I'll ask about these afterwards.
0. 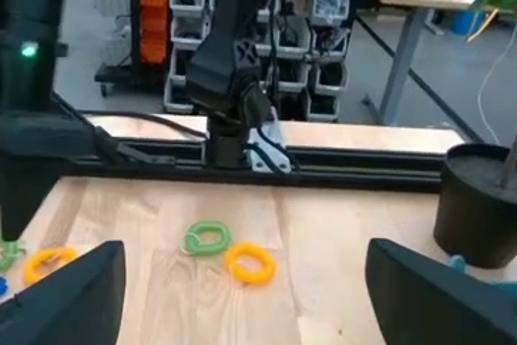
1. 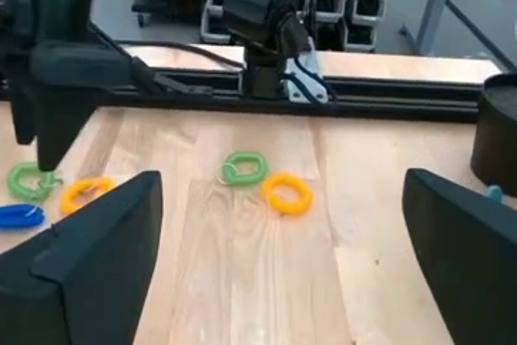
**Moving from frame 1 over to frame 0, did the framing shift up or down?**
Up

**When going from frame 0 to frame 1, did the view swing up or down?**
Down

